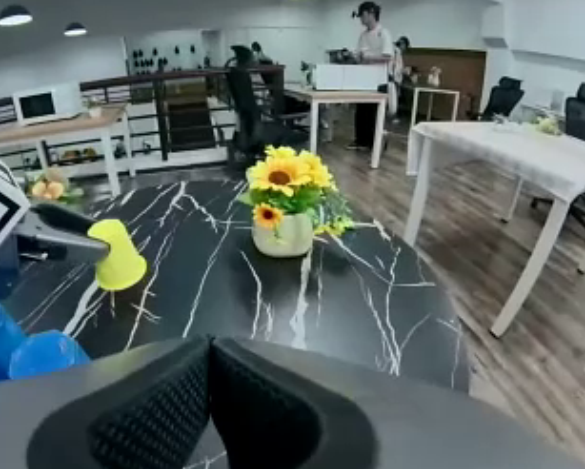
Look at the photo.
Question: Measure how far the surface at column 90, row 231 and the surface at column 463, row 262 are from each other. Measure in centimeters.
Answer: 203 centimetres

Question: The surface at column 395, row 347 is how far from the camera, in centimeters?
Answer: 37 centimetres

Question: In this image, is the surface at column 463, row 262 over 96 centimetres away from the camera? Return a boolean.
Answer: true

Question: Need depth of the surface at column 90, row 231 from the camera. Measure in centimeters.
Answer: 30 centimetres

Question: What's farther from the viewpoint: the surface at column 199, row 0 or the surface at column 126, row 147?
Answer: the surface at column 199, row 0

